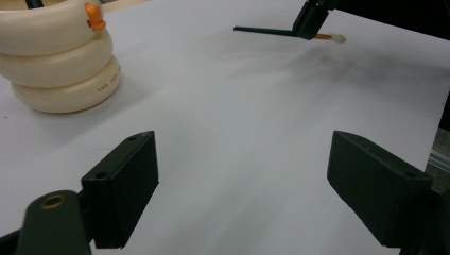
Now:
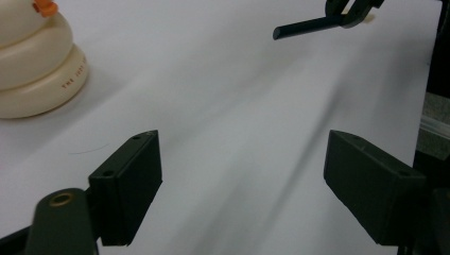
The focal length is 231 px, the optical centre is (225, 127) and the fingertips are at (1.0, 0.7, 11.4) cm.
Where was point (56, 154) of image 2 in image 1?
[84, 148]
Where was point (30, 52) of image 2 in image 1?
[77, 59]
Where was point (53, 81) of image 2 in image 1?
[91, 84]
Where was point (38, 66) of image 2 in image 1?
[81, 71]
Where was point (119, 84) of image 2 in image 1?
[146, 92]
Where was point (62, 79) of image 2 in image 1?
[98, 83]
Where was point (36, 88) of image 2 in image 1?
[76, 89]
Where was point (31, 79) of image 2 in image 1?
[74, 81]
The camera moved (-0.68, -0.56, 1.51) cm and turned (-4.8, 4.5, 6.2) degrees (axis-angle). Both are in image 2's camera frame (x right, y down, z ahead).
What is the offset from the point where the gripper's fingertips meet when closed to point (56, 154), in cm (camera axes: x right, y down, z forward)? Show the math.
In image 1: (84, 148)
Lens distortion: small
Without the rotation = (84, 148) rotated by (4.8, -4.5, -6.2) degrees = (61, 146)
Disparity in y = 146 - 154 = -8 px, too small to triangulate
Depth by eye ≈ 18.2 cm
Right of the camera = (x - centre x) × depth / focal length = (56 - 225) × 18.2 / 231 = -13.3 cm
Down from the camera = (y - centre y) × depth / focal length = (154 - 127) × 18.2 / 231 = 2.1 cm
Offset = (right, down, depth) - fingertips = (-13.3, 2.1, 18.2) - (1.0, 0.7, 11.4) = (-14.3, 1.4, 6.8) cm
If I closed now, would that point be between the fingertips? no
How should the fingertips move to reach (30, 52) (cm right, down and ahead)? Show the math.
In image 1: (77, 59)
Lens distortion: small
Without the rotation = (77, 59) rotated by (4.8, -4.5, -6.2) degrees = (37, 52)
Disparity in x = 37 - 30 = 7 px, too small to triangulate
Depth by eye ≈ 17.0 cm
Right of the camera ≈ -14.5 cm
Down from the camera ≈ -5.6 cm
Offset = (right, down, depth) - fingertips = (-14.5, -5.6, 17.0) - (1.0, 0.7, 11.4) = (-15.5, -6.3, 5.6) cm
If I closed now, would that point be between the fingertips? no
